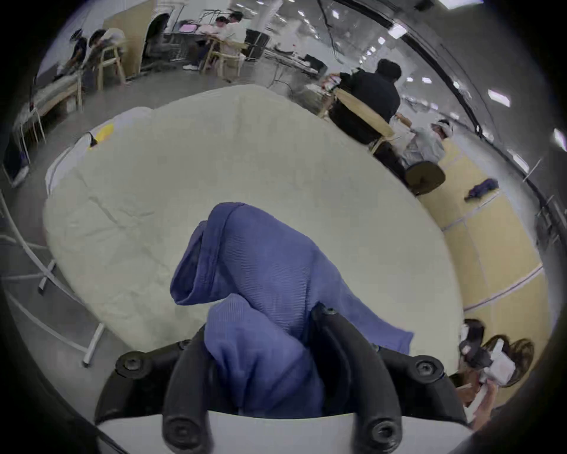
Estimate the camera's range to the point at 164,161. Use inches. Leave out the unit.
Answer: 11.0
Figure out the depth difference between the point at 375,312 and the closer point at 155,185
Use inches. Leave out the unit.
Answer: 2.7
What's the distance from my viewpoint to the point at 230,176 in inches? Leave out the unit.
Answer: 13.1
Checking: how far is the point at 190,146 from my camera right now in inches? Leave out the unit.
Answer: 12.8
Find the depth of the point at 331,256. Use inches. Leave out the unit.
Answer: 13.5
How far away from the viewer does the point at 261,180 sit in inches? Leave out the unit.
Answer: 14.3
